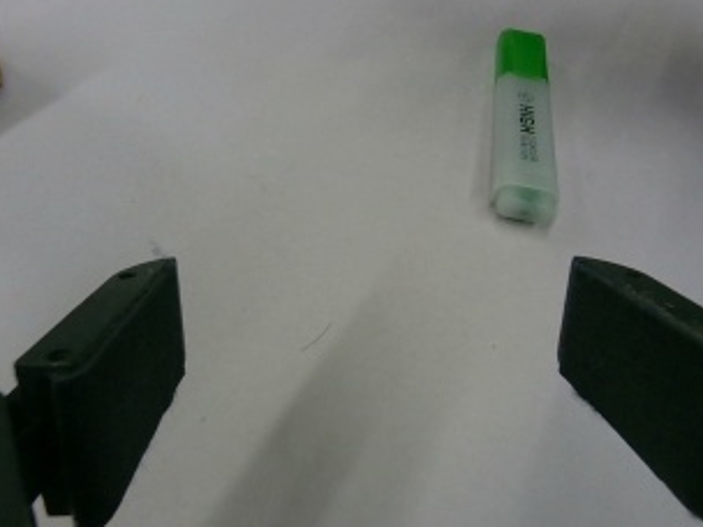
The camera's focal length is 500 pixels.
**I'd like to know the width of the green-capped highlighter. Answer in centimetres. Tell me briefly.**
I'd estimate 2.5 centimeters.

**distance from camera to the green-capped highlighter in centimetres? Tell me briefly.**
19.6 centimeters.

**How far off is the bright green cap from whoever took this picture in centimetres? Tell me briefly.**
Depth: 24.6 centimeters.

